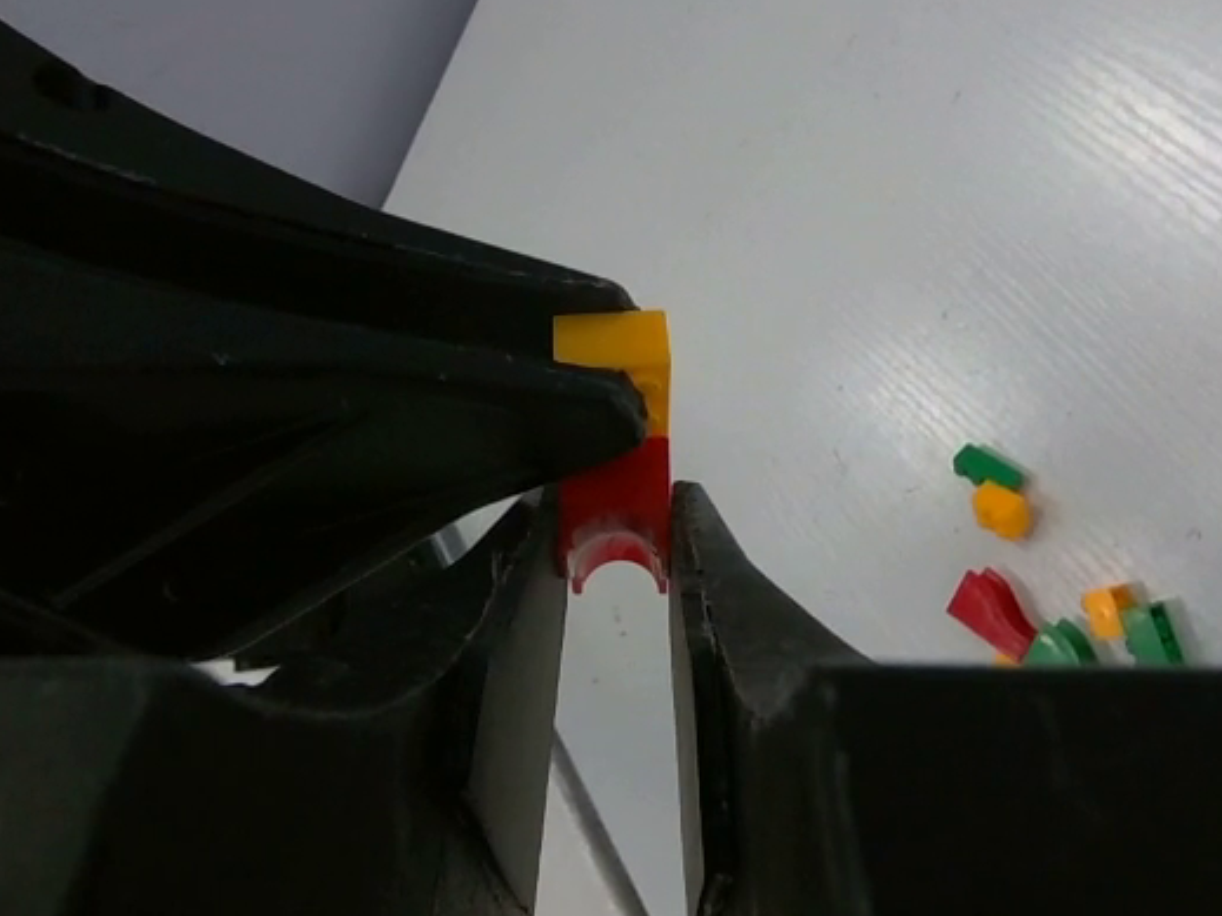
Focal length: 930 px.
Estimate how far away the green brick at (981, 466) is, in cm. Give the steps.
True size ≈ 2.6 cm
Edge pixels: (956, 454), (1021, 487)
Size in pixels = sqrt((1021 - 956)^2 + (487 - 454)^2) = 73 px
Depth = focal length * true size / size in pixels = 930 * 2.6 / 73 = 33.1 cm
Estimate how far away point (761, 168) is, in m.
0.443
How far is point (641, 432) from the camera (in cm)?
12.6
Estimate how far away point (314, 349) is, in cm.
10.8
